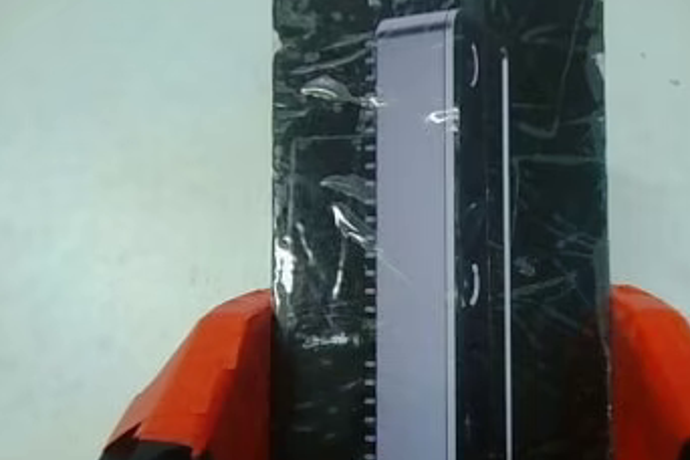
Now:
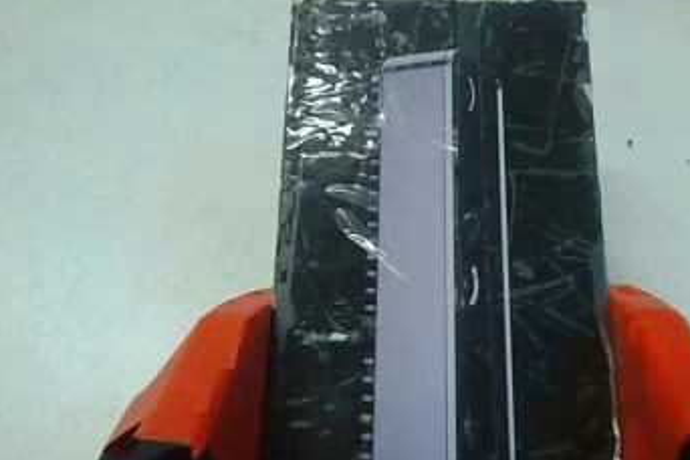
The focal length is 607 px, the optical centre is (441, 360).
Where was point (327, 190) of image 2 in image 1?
moved
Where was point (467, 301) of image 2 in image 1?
moved
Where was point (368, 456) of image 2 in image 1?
moved
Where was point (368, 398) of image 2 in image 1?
moved
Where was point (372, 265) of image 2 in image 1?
moved
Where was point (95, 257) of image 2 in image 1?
[139, 69]
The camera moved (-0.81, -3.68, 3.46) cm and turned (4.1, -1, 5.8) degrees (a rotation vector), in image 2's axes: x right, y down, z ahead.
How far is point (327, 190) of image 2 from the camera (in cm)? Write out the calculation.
Match in image 1: it moved, so can't triangulate
Estimated depth ≈ 11.4 cm
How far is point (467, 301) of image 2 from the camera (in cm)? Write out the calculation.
Match in image 1: it moved, so can't triangulate
Estimated depth ≈ 10.8 cm
